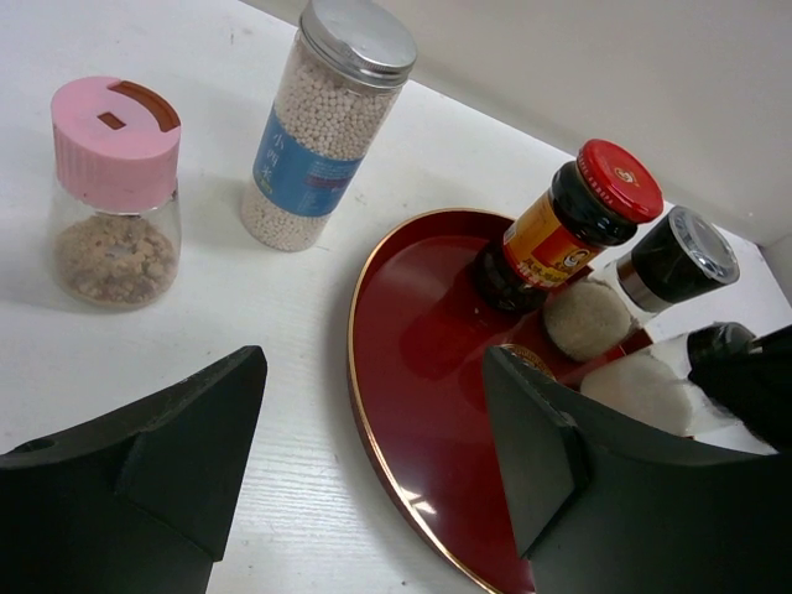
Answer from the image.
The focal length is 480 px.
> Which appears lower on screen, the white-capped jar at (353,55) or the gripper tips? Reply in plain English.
The gripper tips are lower in the picture.
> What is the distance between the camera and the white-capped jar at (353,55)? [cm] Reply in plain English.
Somewhere near 22cm.
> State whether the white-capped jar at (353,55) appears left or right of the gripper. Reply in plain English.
Left, that's it.
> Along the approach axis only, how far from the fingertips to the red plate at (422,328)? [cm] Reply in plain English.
Roughly 12cm ahead of the tips.
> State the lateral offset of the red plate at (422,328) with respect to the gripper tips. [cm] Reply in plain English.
That's 3cm to the right.
